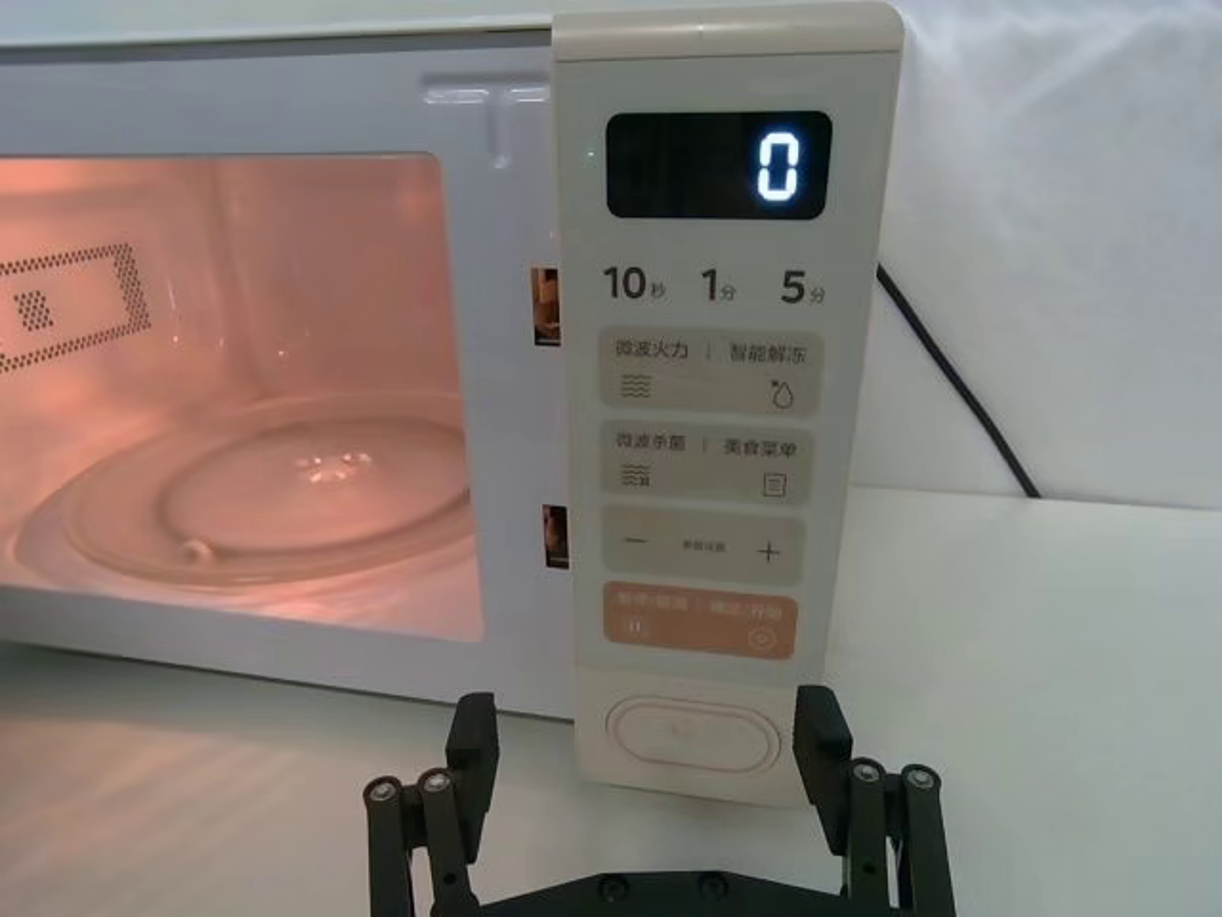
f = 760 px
Input: width of the display at (690,163) (millimetres)?
Output: ~23 mm.
